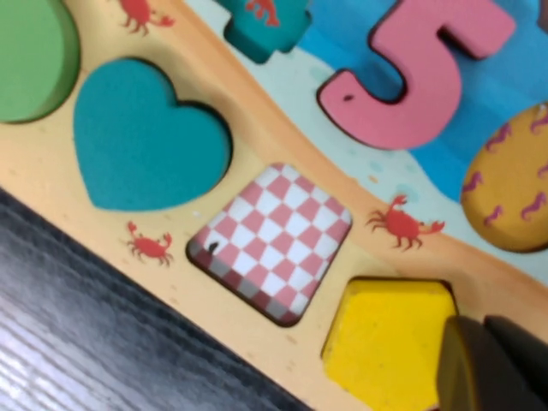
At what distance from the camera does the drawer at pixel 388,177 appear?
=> Not in this picture.
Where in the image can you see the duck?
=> Not in view.
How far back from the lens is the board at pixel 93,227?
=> Approximately 126 millimeters.
